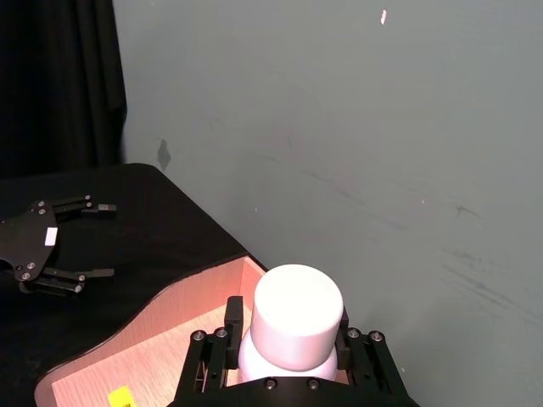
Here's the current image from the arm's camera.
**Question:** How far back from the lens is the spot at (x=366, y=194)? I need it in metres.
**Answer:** 0.370 m

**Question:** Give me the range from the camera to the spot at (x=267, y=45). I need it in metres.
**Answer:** 0.437 m

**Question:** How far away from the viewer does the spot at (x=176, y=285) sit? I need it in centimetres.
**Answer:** 28.6 cm

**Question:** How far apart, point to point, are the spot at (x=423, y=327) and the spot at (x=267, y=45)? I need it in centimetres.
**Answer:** 38.7 cm

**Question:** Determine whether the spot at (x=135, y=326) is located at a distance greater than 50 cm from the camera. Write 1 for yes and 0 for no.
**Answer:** 0

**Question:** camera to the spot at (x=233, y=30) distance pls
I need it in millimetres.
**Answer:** 484 mm

